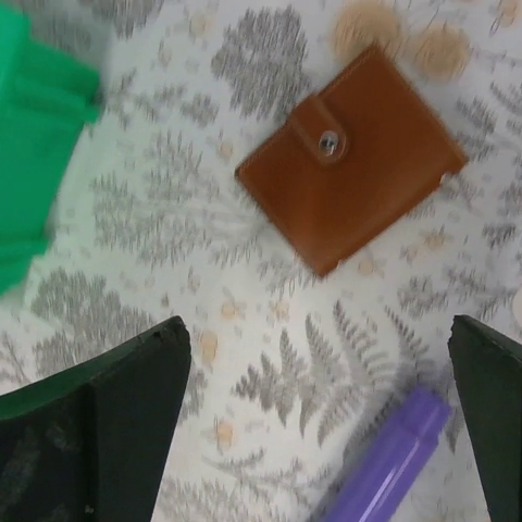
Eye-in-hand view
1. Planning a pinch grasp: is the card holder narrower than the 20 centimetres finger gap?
yes
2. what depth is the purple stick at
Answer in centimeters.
26
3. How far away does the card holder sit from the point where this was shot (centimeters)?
25
